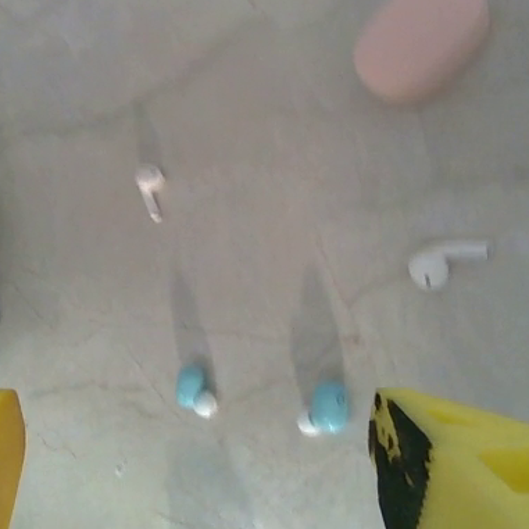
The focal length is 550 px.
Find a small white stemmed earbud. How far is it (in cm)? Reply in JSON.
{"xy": [429, 265], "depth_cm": 23.0}
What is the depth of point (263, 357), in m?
0.27
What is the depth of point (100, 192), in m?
0.37
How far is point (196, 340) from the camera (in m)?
0.30
